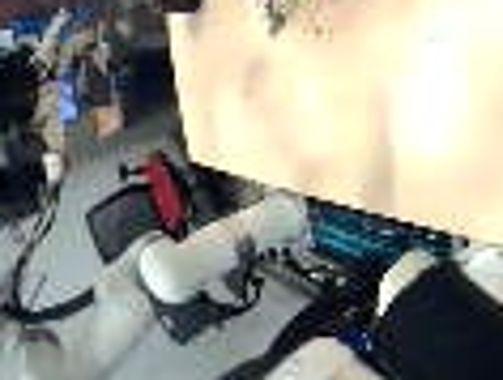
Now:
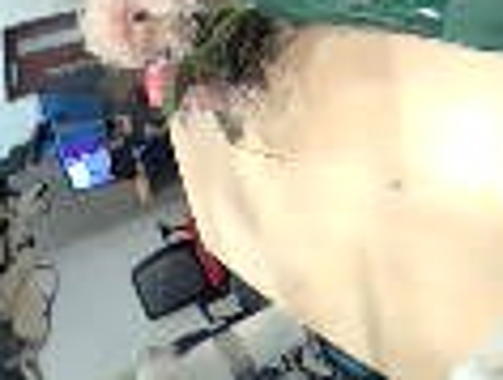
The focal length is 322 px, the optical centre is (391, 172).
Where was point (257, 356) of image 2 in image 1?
[259, 237]
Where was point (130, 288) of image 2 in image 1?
[84, 228]
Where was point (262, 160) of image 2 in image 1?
[297, 43]
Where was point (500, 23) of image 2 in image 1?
out of view
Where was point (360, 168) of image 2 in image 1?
[404, 33]
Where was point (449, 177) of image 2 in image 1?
[470, 31]
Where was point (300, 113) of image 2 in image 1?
out of view
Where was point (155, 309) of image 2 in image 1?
[110, 250]
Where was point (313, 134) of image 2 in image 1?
[365, 13]
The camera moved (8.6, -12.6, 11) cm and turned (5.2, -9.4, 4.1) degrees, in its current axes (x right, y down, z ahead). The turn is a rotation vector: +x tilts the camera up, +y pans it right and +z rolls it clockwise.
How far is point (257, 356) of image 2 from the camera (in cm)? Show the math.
In image 1: (259, 237)
Lens distortion: too large to triangulate
Estimated depth ≈ 48.4 cm
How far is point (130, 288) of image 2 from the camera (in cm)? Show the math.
In image 1: (84, 228)
Lens distortion: too large to triangulate
Estimated depth ≈ 187.4 cm
